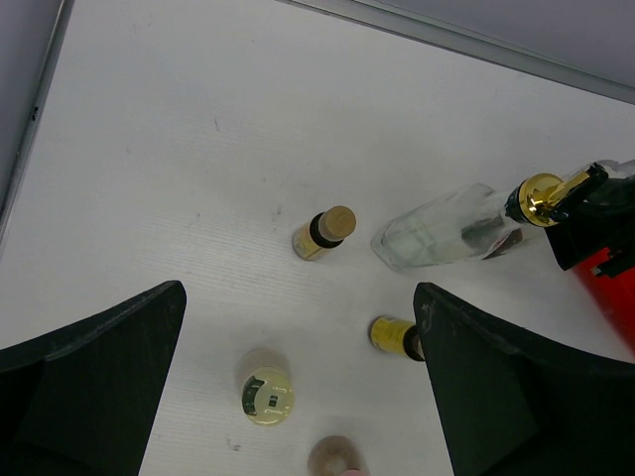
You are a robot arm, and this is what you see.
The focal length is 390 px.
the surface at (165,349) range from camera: 0.131 metres
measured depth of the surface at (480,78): 0.551 metres
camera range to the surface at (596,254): 0.333 metres
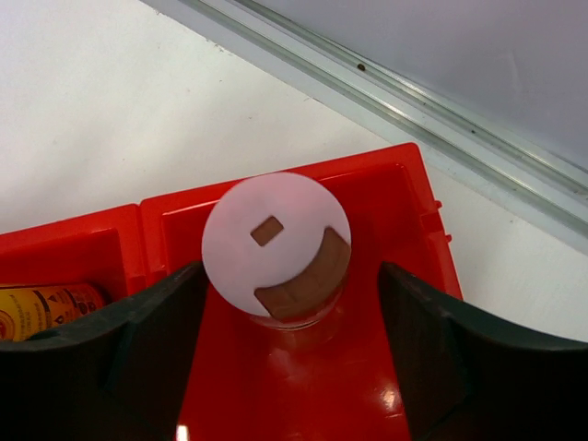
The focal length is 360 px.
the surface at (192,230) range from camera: 0.158 metres
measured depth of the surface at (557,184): 0.247 metres
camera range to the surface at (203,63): 0.245 metres
